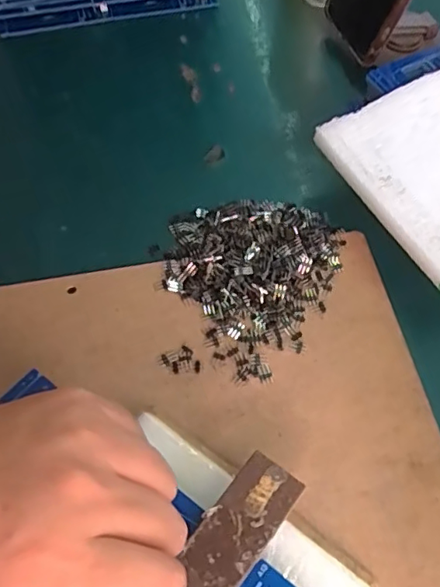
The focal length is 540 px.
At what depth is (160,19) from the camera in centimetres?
52.6

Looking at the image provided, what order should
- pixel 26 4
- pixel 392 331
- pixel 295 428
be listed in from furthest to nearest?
pixel 26 4
pixel 392 331
pixel 295 428

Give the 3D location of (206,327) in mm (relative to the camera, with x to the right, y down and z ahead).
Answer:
(-7, 23, 339)

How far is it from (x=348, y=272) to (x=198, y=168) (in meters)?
0.14

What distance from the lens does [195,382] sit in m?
0.32

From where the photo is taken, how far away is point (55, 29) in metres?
0.53

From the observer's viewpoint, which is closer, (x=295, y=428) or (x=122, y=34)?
(x=295, y=428)

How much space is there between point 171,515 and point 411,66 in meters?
0.37

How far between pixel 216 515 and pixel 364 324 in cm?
15.6

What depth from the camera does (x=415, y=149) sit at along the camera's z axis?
1.165ft

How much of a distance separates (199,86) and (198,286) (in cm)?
20.5

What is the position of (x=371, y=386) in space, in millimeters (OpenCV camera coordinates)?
(91, 57, 316)

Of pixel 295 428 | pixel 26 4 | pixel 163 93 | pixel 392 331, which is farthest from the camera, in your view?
pixel 26 4

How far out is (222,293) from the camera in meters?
0.34

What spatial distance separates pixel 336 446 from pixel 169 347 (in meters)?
0.12

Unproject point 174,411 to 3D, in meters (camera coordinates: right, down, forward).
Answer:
(-0.025, 0.069, 0.311)

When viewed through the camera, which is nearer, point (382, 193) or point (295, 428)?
point (295, 428)

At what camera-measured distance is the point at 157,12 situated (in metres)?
0.53

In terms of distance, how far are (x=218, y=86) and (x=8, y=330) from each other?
26.7cm

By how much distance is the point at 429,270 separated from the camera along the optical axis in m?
0.32

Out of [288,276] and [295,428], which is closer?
[295,428]

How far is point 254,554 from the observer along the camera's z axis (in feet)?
0.77

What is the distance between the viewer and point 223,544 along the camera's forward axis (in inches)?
9.36
